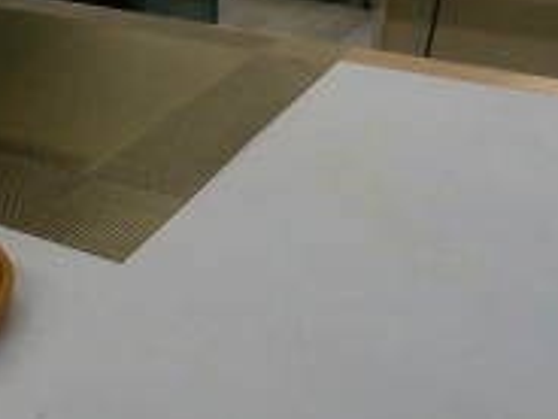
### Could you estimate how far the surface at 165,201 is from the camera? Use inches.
10.9 inches

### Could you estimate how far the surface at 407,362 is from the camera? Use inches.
7.9 inches

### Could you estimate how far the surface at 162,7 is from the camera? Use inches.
70.9 inches

